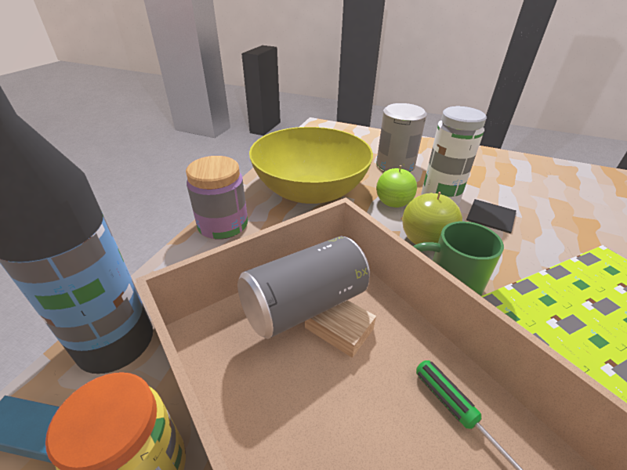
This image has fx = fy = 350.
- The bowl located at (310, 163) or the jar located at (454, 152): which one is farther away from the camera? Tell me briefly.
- The bowl, it's more distant.
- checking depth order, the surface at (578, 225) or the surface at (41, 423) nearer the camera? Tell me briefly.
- The surface at (41, 423) is closest.
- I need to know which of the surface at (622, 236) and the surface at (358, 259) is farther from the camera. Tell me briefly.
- The surface at (622, 236), it's more distant.
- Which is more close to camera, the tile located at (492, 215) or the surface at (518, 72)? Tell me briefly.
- The nearer one is the tile located at (492, 215).
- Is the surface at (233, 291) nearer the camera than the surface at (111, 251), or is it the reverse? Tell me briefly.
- The surface at (111, 251) is closer to the camera.
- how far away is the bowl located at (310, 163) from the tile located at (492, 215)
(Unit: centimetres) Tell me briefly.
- Best guess: 32.1 cm.
